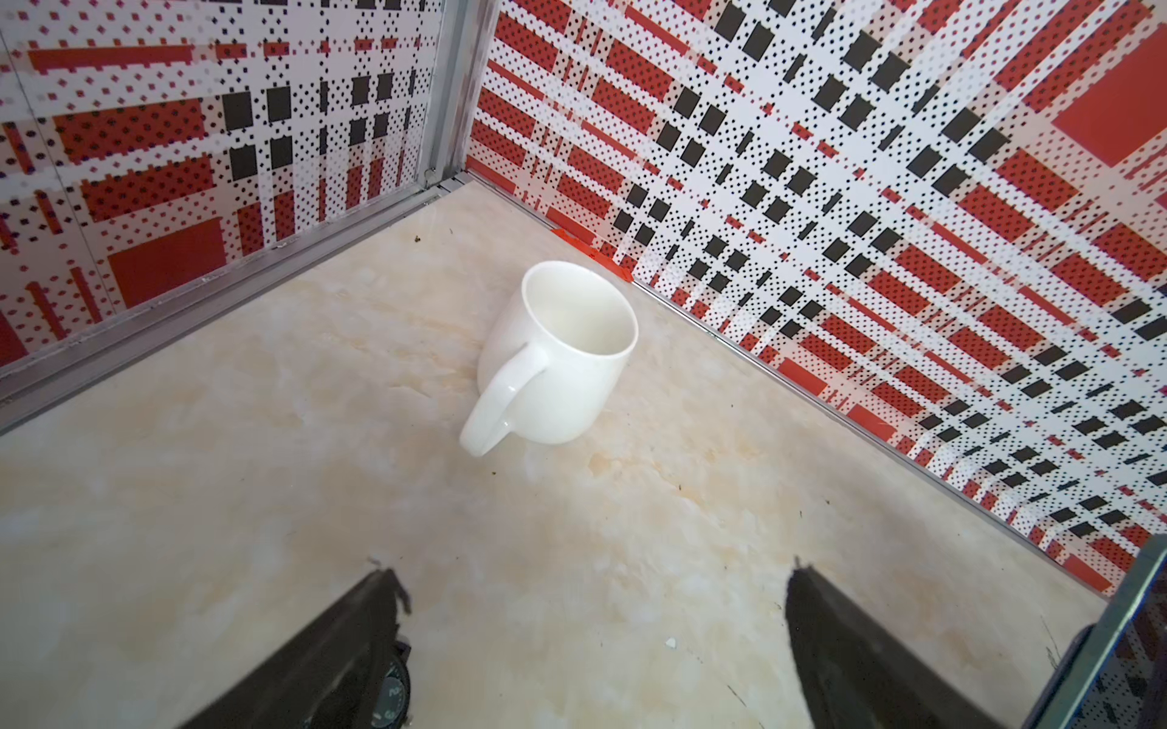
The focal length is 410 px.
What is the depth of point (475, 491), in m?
0.246
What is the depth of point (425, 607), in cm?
20.0
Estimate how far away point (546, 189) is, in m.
0.504
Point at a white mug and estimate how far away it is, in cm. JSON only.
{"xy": [532, 358], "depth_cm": 22.5}
